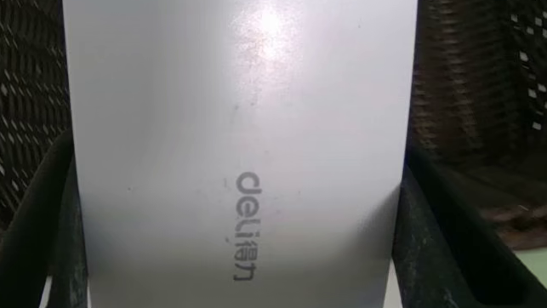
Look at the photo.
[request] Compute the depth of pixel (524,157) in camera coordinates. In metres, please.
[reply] It's roughly 0.291 metres from the lens.
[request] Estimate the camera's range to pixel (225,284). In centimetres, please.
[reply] 11.3 centimetres, roughly.
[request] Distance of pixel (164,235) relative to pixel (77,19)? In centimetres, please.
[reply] About 4.4 centimetres, straight-line.
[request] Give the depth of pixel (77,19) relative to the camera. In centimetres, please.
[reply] Roughly 9.2 centimetres.
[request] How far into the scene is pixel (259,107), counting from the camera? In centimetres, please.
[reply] Roughly 10.3 centimetres from the viewpoint.
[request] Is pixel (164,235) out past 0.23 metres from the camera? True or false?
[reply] False
